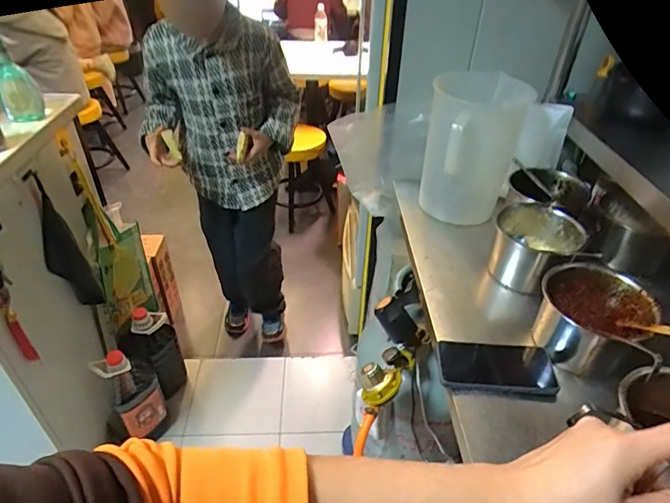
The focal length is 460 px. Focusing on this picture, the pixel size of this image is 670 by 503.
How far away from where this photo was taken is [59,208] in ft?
3.630

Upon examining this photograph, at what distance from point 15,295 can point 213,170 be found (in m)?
0.558

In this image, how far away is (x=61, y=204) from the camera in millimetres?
1121

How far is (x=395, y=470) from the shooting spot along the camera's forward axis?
11.12 inches

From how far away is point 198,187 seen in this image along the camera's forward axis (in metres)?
1.382

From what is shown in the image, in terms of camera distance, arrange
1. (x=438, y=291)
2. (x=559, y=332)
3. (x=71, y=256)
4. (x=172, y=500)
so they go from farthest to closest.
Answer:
1. (x=71, y=256)
2. (x=438, y=291)
3. (x=559, y=332)
4. (x=172, y=500)

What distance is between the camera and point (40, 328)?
1100mm

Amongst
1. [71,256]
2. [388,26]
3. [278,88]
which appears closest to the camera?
[388,26]

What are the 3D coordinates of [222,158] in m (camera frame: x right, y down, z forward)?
(-0.315, -0.261, 1.284)

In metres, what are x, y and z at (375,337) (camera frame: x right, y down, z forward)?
(0.094, 0.201, 1.074)

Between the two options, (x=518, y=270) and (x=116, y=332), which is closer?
(x=518, y=270)

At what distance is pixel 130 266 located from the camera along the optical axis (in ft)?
4.539

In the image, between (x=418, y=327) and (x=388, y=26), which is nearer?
(x=418, y=327)

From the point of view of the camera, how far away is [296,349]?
179.7 centimetres

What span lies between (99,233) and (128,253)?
13.1cm

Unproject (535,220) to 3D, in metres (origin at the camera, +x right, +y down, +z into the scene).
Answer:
(0.371, -0.057, 0.849)

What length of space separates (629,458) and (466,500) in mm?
94

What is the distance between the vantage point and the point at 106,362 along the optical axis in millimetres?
1191

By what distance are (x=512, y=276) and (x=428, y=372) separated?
262 mm

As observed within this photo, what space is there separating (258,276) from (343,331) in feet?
1.486

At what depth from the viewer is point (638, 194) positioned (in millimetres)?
807

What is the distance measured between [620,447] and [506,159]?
2.396 feet
